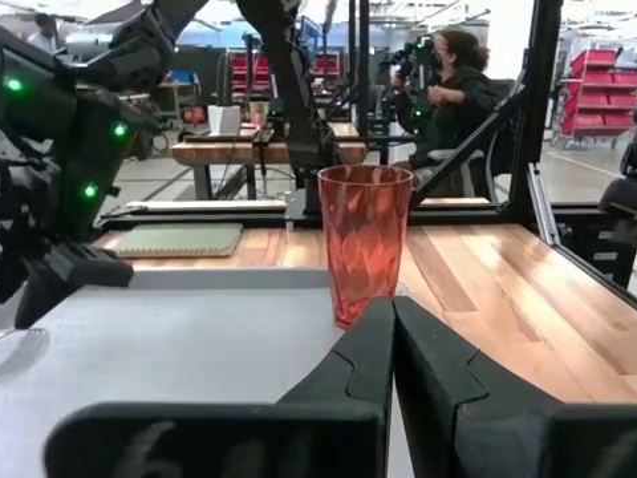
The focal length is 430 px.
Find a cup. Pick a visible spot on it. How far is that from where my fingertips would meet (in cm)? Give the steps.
Where the fingertips would meet: at (396, 318), depth ~ 11.0 cm
Cup: at (366, 191), depth ~ 38.0 cm
Forward = object depth - fingertip depth = 38.0 - 11.0 = 27.0 cm
Right of the fingertips ~ -0.1 cm
Down from the fingertips ~ -6.4 cm
Straight-line distance = sqrt(forward**2 + right**2 + down**2) = sqrt(27.0**2 + (-0.1)**2 + (-6.4)**2) = 27.7 cm
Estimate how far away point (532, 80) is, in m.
0.675
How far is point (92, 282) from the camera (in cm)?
34.1
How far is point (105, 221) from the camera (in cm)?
72.7
